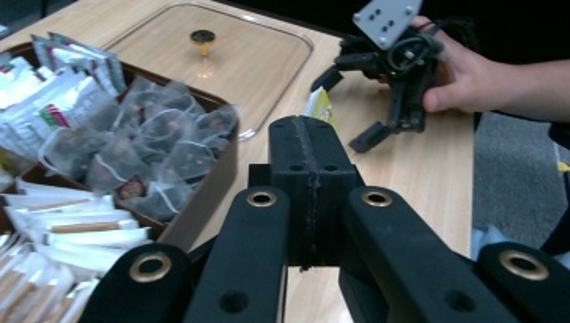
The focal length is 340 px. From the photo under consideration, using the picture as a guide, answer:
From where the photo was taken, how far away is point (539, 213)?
1128mm

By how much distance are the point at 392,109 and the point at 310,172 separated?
0.278m

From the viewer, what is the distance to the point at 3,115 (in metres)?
0.268

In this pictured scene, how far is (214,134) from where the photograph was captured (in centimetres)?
28.7

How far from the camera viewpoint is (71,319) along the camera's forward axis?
0.630 ft

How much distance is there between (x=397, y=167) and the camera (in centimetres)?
36.5

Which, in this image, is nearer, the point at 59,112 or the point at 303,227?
the point at 303,227

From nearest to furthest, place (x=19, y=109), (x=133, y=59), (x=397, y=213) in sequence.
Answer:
1. (x=397, y=213)
2. (x=19, y=109)
3. (x=133, y=59)

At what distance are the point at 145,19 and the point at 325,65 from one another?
27.6 centimetres

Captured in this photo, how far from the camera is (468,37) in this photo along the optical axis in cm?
35.4

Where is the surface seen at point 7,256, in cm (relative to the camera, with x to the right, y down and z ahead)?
(-17.6, 6.0, 21.0)

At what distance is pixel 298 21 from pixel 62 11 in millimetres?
360

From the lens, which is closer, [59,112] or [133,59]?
[59,112]

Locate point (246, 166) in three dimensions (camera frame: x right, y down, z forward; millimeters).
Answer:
(-39, 5, 342)

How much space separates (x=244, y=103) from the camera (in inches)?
15.79

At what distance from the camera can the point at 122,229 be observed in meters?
0.231

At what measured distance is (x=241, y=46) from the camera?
0.478 m

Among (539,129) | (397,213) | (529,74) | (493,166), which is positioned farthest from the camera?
(539,129)

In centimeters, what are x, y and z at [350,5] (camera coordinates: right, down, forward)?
(10.0, -23.8, 51.9)

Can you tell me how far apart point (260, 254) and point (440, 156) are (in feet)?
1.203

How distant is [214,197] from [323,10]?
38.5 cm

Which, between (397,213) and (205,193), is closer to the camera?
(397,213)

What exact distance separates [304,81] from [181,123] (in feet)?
0.680
